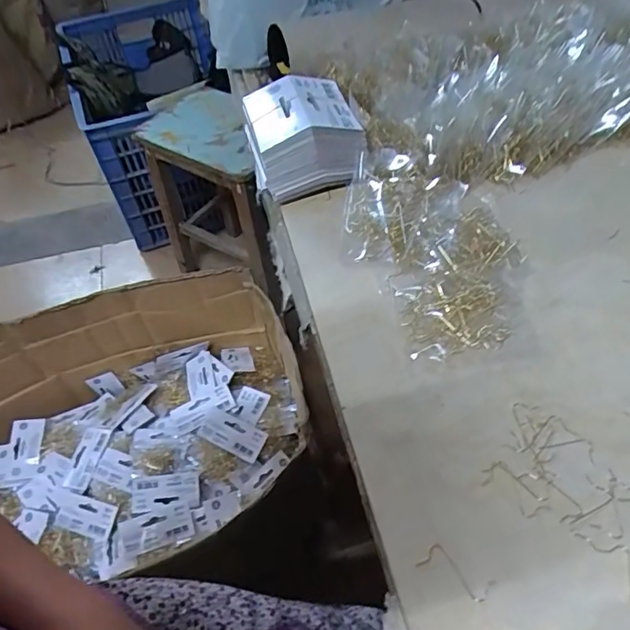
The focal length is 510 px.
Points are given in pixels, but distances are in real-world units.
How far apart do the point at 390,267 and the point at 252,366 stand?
0.511 meters

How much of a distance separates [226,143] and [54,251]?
79.9cm

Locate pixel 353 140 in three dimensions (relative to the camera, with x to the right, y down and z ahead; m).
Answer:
(0.034, -0.158, 0.460)

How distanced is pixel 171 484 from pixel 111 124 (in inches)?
35.40

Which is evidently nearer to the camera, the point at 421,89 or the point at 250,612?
the point at 250,612

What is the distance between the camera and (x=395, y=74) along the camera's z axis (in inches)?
20.44

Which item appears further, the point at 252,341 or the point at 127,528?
the point at 252,341

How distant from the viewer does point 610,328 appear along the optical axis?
37.8 centimetres

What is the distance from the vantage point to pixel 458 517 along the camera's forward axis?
29.7cm

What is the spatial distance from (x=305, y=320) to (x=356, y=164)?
0.160 metres

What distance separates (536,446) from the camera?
321mm

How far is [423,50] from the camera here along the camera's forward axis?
1.742ft

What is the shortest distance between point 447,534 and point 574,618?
0.071 m

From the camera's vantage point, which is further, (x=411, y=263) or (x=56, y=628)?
(x=411, y=263)

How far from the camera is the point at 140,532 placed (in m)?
0.727

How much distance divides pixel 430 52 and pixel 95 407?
78.5 centimetres

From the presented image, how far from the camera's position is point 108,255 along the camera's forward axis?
1.613m

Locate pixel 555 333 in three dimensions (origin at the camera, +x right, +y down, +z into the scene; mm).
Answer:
(178, 14, 378)

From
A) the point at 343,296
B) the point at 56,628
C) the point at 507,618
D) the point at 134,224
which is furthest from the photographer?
the point at 134,224

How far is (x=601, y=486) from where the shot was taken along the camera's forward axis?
0.304 metres

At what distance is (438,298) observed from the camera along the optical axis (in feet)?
1.285

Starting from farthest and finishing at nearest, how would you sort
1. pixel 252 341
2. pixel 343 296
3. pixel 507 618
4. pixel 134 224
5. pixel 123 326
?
pixel 134 224, pixel 252 341, pixel 123 326, pixel 343 296, pixel 507 618

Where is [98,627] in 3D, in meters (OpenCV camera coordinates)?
(-0.128, 0.185, 0.302)
